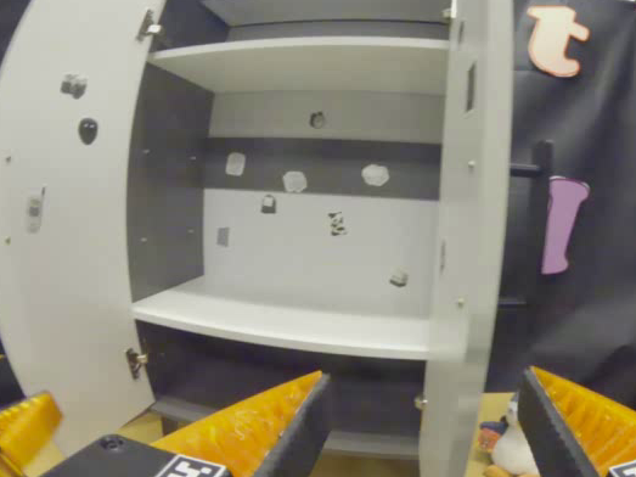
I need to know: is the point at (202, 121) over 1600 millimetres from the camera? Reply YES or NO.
NO
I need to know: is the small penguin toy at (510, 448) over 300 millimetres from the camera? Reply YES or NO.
YES
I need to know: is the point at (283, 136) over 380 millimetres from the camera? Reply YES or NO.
YES
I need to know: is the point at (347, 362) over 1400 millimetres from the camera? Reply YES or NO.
NO
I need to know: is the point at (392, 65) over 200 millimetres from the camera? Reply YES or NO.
YES
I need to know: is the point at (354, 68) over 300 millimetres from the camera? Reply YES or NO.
YES
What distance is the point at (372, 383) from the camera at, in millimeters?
702 millimetres
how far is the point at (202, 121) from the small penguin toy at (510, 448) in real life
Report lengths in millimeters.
911 millimetres
